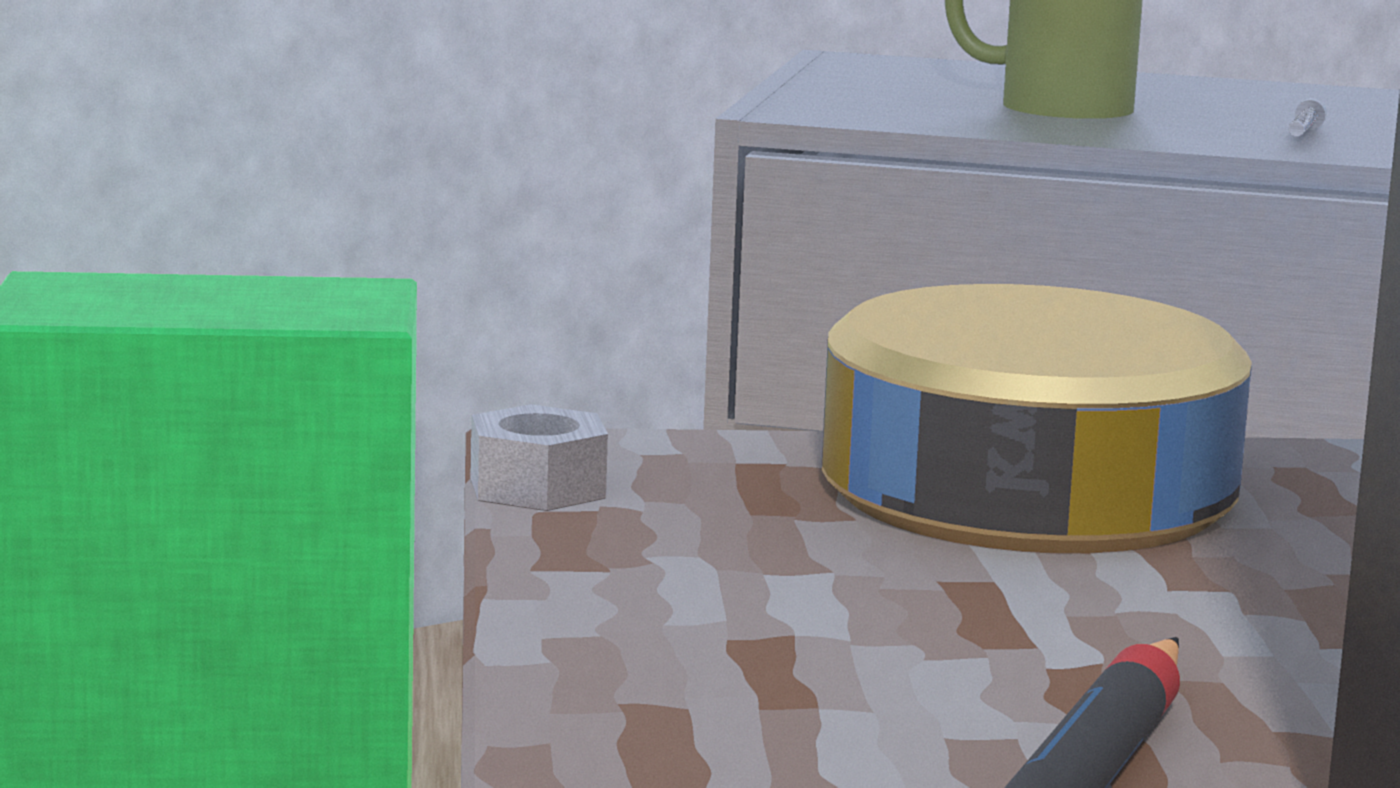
| the can @ <1035, 417> z-depth | 0.53 m |
| depth reading for the nut @ <538, 457> | 0.56 m |
| pixel <226, 246> camera range | 2.68 m |
| which farther pixel <161, 81> vs pixel <333, 346> | pixel <161, 81> |
